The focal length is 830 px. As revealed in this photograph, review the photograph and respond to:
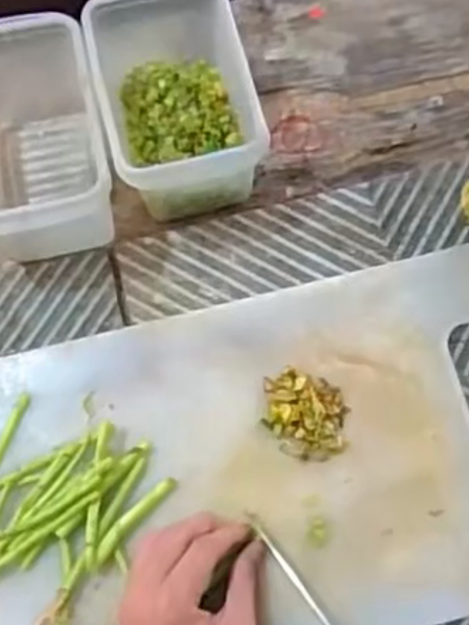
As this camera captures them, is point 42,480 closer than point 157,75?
Yes

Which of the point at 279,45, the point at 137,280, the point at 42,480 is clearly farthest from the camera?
the point at 279,45

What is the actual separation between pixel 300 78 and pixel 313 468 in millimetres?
320

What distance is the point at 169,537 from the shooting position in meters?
0.524

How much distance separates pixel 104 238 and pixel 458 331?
0.273 m

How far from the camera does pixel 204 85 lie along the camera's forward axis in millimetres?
646

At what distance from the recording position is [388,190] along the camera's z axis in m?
0.631

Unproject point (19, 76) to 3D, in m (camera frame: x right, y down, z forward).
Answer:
(-0.168, -0.184, 0.660)

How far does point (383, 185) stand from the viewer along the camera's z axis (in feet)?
2.074

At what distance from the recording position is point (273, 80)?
0.678m

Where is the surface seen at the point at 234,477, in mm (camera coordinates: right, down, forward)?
(0, 114, 564)

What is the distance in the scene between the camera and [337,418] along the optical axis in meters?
0.569

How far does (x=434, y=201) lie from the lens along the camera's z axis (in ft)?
2.054

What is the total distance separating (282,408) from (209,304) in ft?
0.324

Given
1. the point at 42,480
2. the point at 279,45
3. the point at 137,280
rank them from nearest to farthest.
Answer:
the point at 42,480 → the point at 137,280 → the point at 279,45

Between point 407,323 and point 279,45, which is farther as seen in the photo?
point 279,45

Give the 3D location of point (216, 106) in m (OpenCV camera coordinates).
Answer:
(-0.013, -0.157, 0.636)

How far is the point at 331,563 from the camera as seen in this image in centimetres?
53.7

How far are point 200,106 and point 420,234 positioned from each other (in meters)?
0.194

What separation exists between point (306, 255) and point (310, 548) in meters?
0.212

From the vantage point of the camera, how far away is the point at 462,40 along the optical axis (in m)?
0.682

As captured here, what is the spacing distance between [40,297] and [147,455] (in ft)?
0.485

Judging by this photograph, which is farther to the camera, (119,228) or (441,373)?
(119,228)
